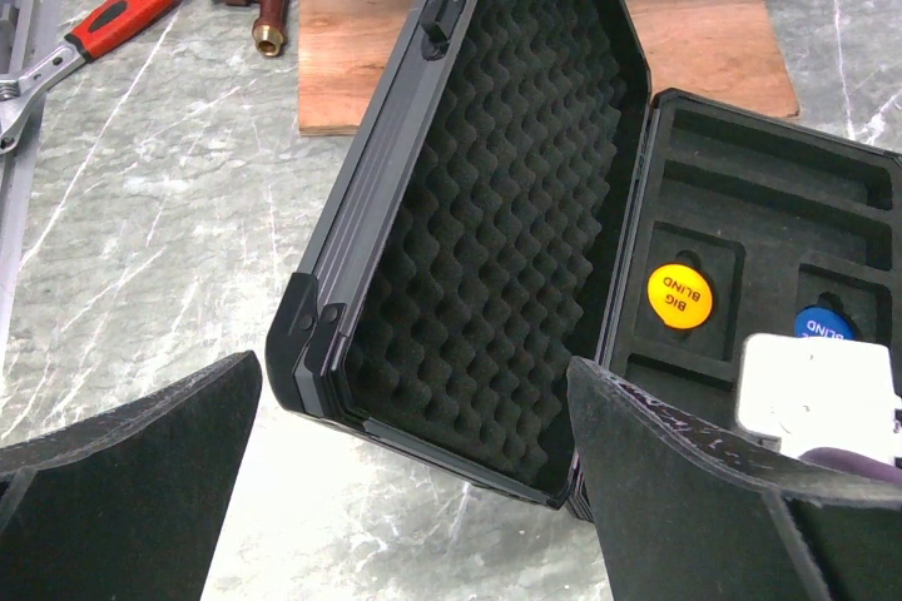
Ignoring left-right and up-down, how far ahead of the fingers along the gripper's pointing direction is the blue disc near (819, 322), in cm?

~15.5 centimeters

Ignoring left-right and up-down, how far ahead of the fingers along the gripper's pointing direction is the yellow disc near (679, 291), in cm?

~17.2 centimeters

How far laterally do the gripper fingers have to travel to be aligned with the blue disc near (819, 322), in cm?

28.2 centimeters to the right

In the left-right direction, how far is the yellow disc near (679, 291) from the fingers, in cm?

18.1 centimeters to the right

